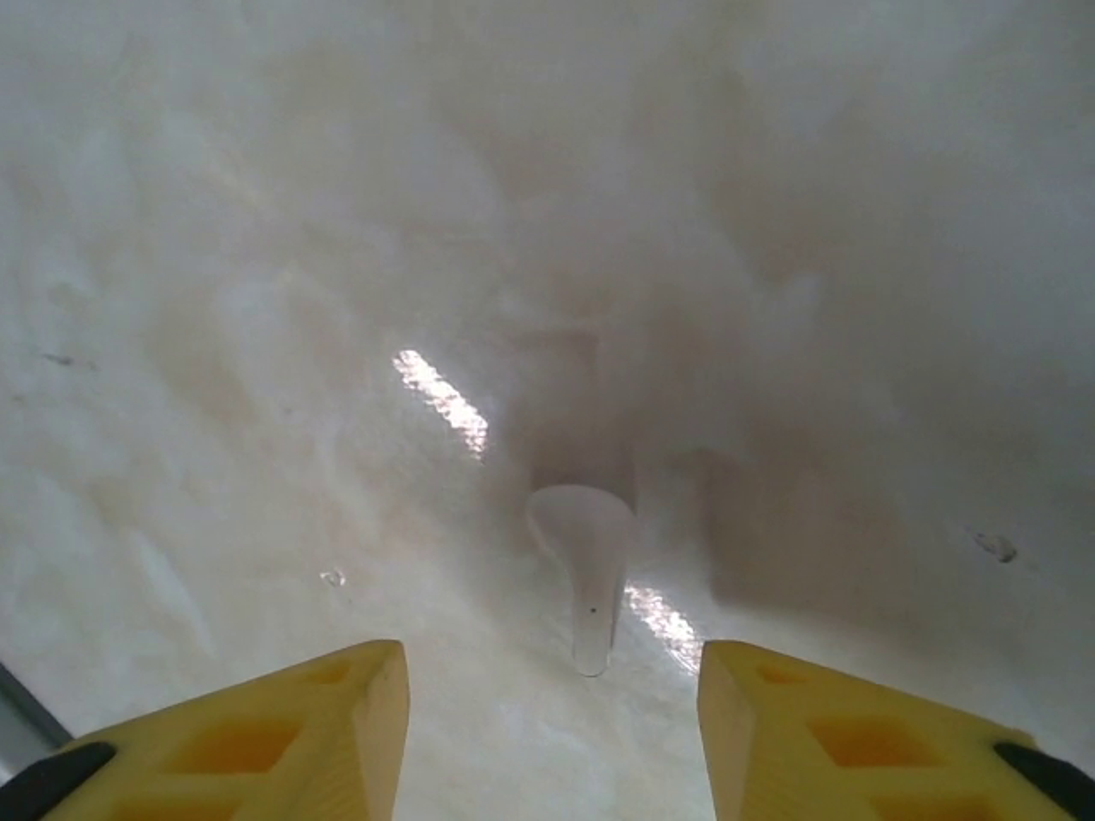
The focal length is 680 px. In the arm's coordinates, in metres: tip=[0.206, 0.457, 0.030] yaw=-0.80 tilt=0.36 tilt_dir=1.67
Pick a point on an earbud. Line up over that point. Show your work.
Earbud: at (582, 563)
Where the gripper would land: (584, 606)
Error right in the picture ≈ 0.000 m
Error up in the picture ≈ 0.008 m
Picture right, in the arm's axes = (cos(yaw), sin(yaw)) = (cos(-0.80), sin(-0.80)) = (0.697, -0.717)
Picture up, in the arm's axes = (-sin(yaw), cos(yaw)) = (0.717, 0.697)
Move = error right × picture right + error up × picture up = 0.000 × (0.697, -0.717) + 0.008 × (0.717, 0.697) = (0.006, 0.006) m
New position = tip + move = (0.206, 0.457) + (0.006, 0.006) = (0.212, 0.463) m
Distance to move = √(0.006² + 0.006²) = 0.008 m
Lined up before moving (within 0.02 m)? 0.008 < 0.02, so yes
